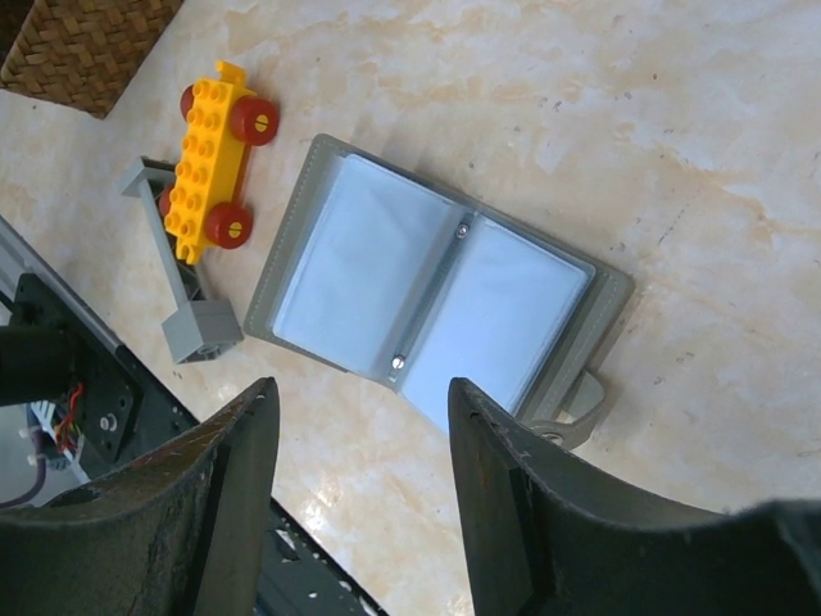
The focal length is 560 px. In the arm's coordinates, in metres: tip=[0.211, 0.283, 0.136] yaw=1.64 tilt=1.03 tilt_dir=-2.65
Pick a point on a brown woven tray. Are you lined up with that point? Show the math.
Brown woven tray: pixel (63, 50)
Spot straight below the gripper: (510, 365)
Gap right in the picture ≈ -0.285 m
Gap up in the picture ≈ 0.199 m
Picture right, in the arm's axes = (cos(yaw), sin(yaw)) = (cos(1.64), sin(1.64)) = (-0.069, 0.998)
Picture up, in the arm's axes = (-sin(yaw), cos(yaw)) = (-0.998, -0.069)
Move = gap right · picture right + gap up · picture up = -0.285 · (-0.069, 0.998) + 0.199 · (-0.998, -0.069) = (-0.179, -0.298) m
Target = tip + move = (0.211, 0.283) + (-0.179, -0.298) = (0.032, -0.015) m
Length of the move = √((-0.179)² + (-0.298)²) = 0.348 m
Lined up (within 0.02 m)? 0.348 ≥ 0.02, so no
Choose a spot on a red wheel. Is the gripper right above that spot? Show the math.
Red wheel: pixel (255, 116)
Spot straight below the gripper: (510, 365)
Gap right in the picture ≈ -0.148 m
Gap up in the picture ≈ 0.138 m
Picture right, in the arm's axes = (cos(yaw), sin(yaw)) = (cos(1.64), sin(1.64)) = (-0.069, 0.998)
Picture up, in the arm's axes = (-sin(yaw), cos(yaw)) = (-0.998, -0.069)
Move = gap right · picture right + gap up · picture up = -0.148 · (-0.069, 0.998) + 0.138 · (-0.998, -0.069) = (-0.128, -0.157) m
Target = tip + move = (0.211, 0.283) + (-0.128, -0.157) = (0.083, 0.126) m
Length of the move = √((-0.128)² + (-0.157)²) = 0.203 m
Lined up (within 0.02 m)? 0.203 ≥ 0.02, so no
